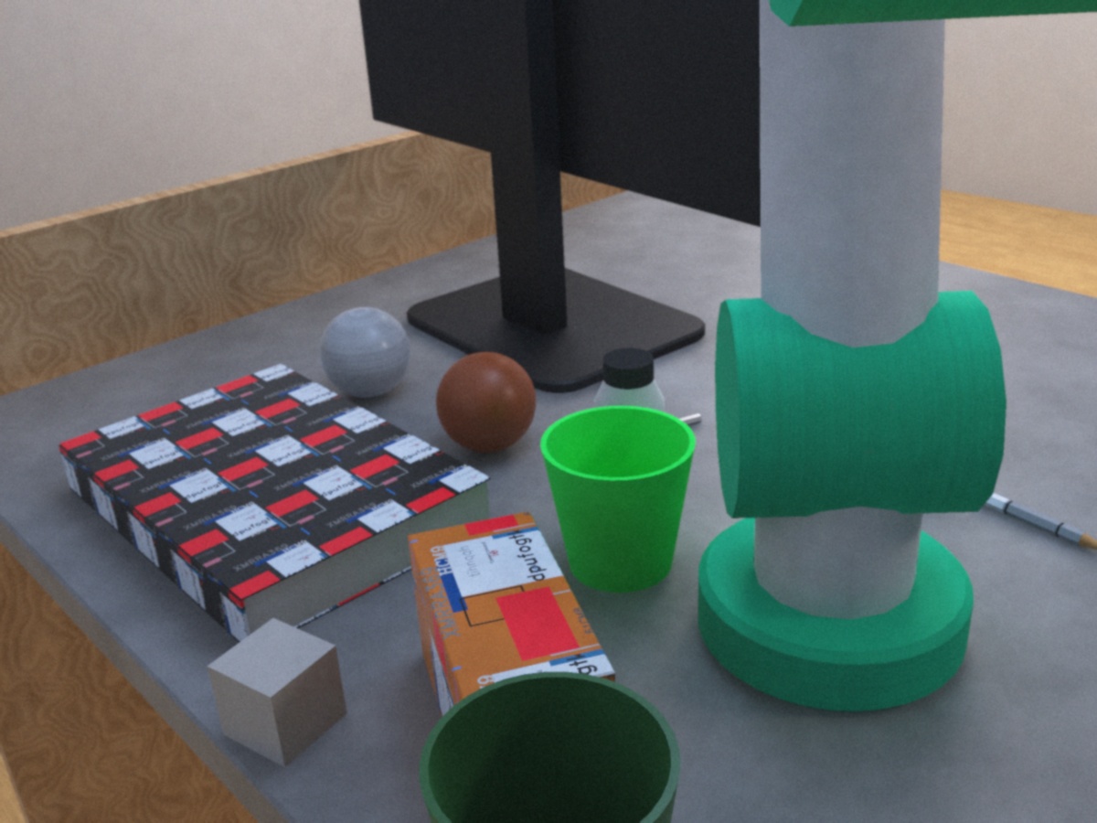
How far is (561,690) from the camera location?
40.2 cm

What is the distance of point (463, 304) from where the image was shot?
97.5cm

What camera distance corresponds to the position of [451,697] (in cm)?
47.5

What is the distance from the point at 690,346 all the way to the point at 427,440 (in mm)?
241

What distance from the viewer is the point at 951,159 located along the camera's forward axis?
3984 mm

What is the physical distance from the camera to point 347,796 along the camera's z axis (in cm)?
49.2

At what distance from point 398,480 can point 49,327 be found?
427mm

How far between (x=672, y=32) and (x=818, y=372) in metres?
0.343

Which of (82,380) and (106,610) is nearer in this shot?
(106,610)

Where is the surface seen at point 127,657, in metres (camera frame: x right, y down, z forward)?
(-0.222, 0.130, 0.595)

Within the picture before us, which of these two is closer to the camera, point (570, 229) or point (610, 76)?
point (610, 76)

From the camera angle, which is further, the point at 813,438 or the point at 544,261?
the point at 544,261

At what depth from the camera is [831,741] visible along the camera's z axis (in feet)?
1.661

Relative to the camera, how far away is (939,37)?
18.47 inches

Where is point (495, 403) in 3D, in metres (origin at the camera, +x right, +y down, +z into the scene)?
(-0.034, -0.005, 0.720)

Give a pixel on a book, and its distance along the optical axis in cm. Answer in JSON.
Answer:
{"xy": [271, 496], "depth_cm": 65.6}

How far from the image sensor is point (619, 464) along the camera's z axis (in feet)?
2.121

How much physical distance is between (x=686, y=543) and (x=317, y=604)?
21.0 cm
